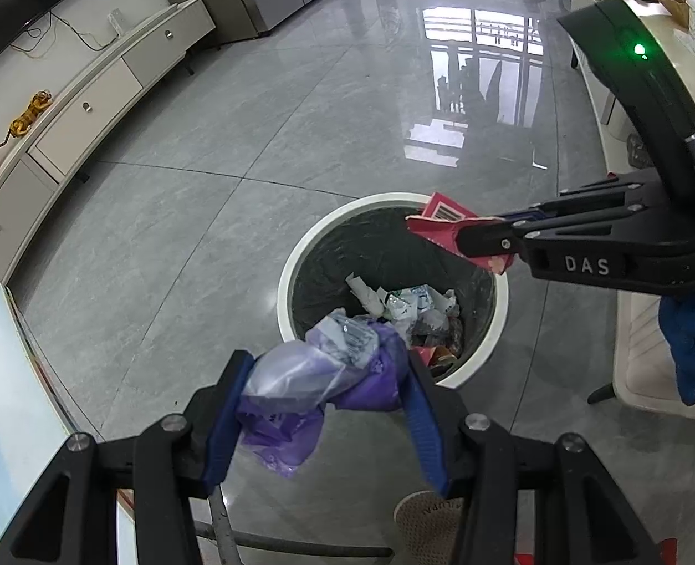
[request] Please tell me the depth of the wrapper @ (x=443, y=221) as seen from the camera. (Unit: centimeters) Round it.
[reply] 20cm.
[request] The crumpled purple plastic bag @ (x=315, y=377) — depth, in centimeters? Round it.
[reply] 9cm.
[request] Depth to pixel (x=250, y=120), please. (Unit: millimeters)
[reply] 1028mm.
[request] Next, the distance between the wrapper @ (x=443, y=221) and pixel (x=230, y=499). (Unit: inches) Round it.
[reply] 24in.
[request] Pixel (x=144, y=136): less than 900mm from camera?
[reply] No.
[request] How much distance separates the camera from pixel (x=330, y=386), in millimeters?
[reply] 93mm.
